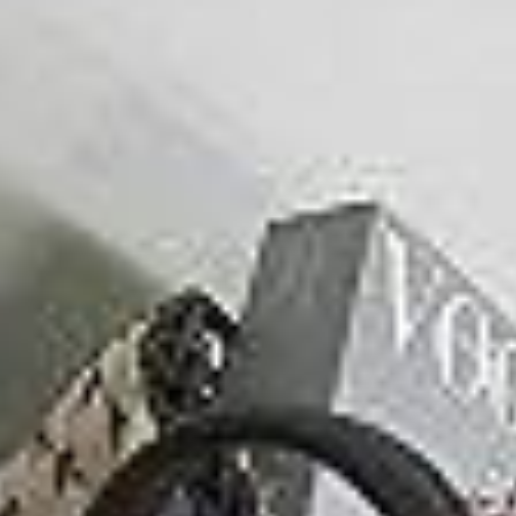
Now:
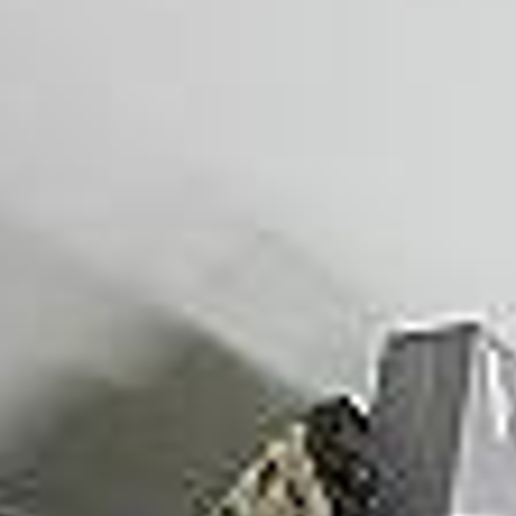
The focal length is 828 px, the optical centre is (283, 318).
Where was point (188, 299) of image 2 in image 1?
[54, 185]
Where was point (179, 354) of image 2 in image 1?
[47, 255]
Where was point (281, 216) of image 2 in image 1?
[167, 85]
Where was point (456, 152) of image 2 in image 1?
[385, 18]
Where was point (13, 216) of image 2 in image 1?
out of view
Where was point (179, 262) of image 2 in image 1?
[39, 136]
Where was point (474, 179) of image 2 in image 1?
[407, 56]
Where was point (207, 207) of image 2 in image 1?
[71, 66]
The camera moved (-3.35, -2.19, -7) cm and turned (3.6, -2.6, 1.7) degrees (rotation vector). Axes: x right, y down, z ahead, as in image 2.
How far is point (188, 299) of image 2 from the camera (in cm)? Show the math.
In image 1: (54, 185)
Lens distortion: small
With the camera's turn undone = (54, 185) rotated by (-3.6, 2.6, -1.7) degrees = (93, 245)
Parallax in x = 93 − 188 = -95 px
Pixels from centre = 93 − 283 = -190 px
Depth = (focal length × move right − pixels from centre × move ahead) ÷ parallax = (828 × (-3.35) − (-190) × (-7)) ÷ (-95) = (-2773.8 − 1330) ÷ (-95) = -4103.8 ÷ (-95) = 43.2 cm
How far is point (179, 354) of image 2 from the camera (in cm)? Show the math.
In image 1: (47, 255)
Lens distortion: small
With the camera's turn undone = (47, 255) rotated by (-3.6, 2.6, -1.7) degrees = (87, 314)
Parallax in x = 87 − 179 = -92 px
Pixels from centre = 87 − 283 = -196 px
Depth = (focal length × move right − pixels from centre × move ahead) ÷ parallax = (828 × (-3.35) − (-196) × (-7)) ÷ (-92) = (-2773.8 − 1372) ÷ (-92) = -4145.8 ÷ (-92) = 45.1 cm
